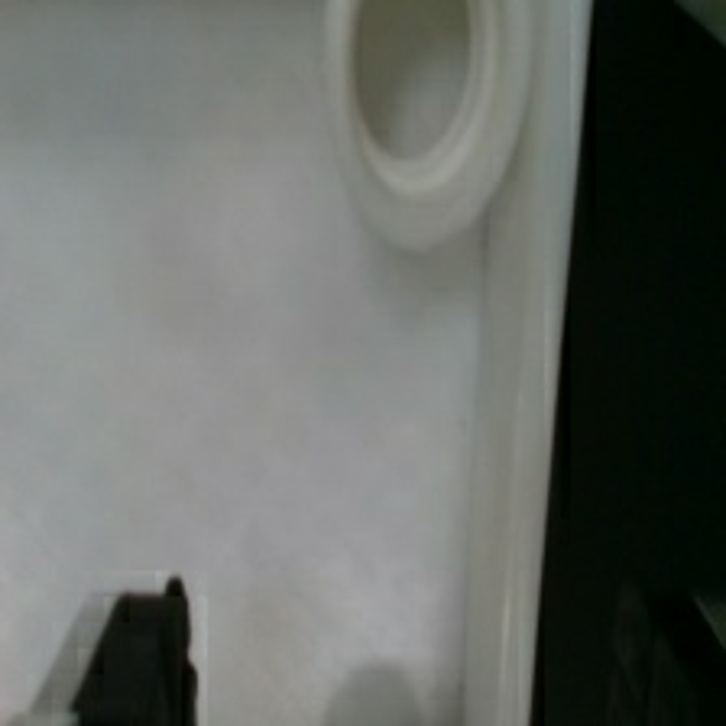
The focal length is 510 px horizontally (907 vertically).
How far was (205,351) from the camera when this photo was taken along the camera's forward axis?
0.11m

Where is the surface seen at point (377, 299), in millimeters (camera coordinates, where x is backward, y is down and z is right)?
(-113, -7, 2)

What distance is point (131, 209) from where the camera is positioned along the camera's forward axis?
0.346 ft

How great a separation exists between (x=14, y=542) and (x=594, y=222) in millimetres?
137

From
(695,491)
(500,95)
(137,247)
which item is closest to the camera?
(500,95)

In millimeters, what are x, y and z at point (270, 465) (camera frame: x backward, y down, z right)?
(-117, 14, -22)

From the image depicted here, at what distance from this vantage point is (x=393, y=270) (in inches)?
4.41

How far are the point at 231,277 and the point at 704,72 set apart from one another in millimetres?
106

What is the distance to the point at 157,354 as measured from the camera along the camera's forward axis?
0.364ft

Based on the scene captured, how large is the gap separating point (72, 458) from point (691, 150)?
0.469 feet

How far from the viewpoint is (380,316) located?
4.47 inches

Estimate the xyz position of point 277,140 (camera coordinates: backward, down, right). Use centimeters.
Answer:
(-10.5, -2.5, -1.9)

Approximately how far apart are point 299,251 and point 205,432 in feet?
0.10

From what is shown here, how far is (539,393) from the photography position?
9.7 cm

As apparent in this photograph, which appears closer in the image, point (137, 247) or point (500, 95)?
point (500, 95)

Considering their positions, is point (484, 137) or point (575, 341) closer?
point (484, 137)

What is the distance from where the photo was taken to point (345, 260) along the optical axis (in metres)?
0.11

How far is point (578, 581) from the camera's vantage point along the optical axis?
0.437 ft

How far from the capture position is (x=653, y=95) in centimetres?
11.2

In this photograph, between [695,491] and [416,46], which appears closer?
[416,46]

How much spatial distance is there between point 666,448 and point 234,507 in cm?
10.6

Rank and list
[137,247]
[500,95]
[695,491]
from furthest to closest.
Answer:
1. [695,491]
2. [137,247]
3. [500,95]

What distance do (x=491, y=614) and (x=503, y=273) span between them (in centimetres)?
4.3
